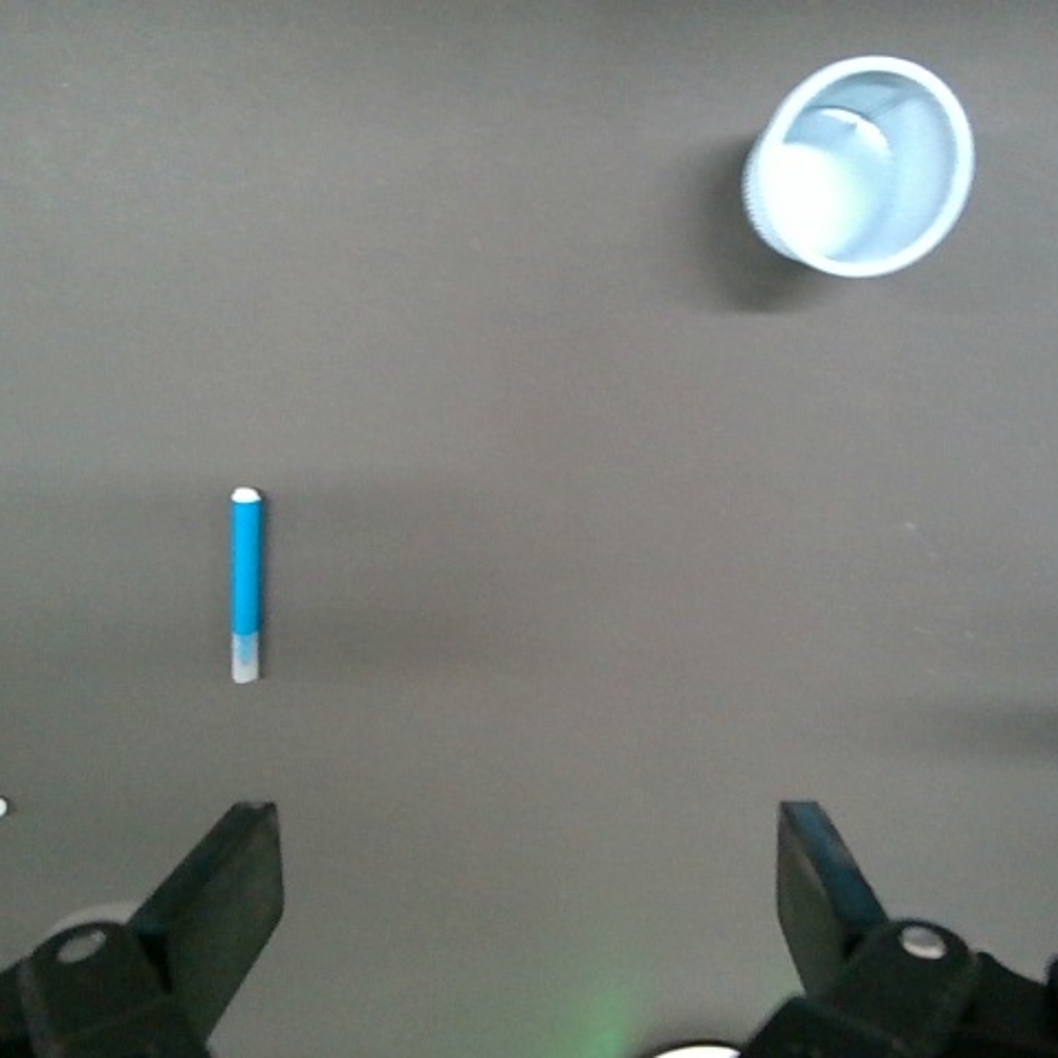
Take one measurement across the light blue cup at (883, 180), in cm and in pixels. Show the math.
Actual size: about 9.3 cm
Edges: (776, 112), (952, 225)
Apparent size = sqrt((952 - 776)^2 + (225 - 112)^2) = 209 px
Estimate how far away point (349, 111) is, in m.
0.46
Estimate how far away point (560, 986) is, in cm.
64.5
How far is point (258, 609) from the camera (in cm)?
55.9
